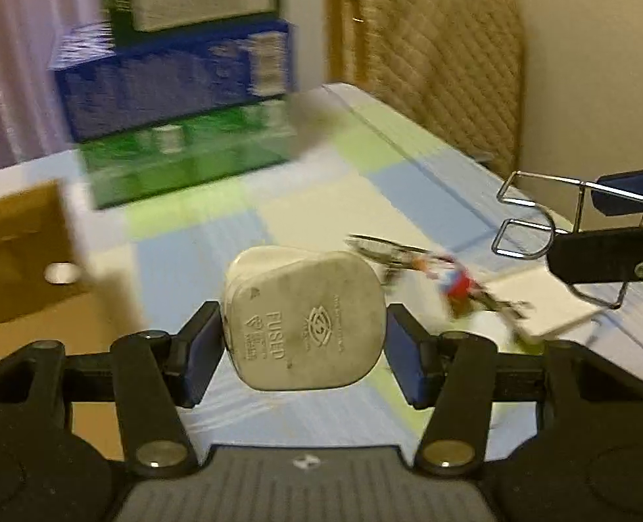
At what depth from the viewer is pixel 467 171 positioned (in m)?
0.61

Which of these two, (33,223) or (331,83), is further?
(331,83)

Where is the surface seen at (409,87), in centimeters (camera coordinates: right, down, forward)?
(16.2, -30.9, 83.5)

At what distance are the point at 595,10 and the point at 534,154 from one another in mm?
390

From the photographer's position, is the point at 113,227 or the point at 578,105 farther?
the point at 578,105

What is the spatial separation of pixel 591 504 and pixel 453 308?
1.215 ft

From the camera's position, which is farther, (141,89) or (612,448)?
(141,89)

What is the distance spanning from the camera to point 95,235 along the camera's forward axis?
0.52 meters

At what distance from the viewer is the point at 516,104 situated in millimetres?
990

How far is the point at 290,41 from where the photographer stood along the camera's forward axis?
1.737ft

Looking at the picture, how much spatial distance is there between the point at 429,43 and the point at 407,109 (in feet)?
0.43

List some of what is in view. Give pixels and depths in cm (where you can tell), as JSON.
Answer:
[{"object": "small red toy", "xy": [456, 286], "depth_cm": 40.4}, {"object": "quilted cover", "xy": [443, 52], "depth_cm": 84.0}, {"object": "flat white tray", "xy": [548, 303], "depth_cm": 40.6}, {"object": "white fused plug", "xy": [305, 319], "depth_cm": 14.1}, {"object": "wire rack", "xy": [542, 210]}]

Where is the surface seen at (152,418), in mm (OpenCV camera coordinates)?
(-26, 26, 72)

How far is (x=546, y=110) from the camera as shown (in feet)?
3.31

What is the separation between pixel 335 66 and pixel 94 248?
0.54 meters

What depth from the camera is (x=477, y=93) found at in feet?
3.02

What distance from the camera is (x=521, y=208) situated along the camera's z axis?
0.55 meters

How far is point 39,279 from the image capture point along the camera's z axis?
1.347ft
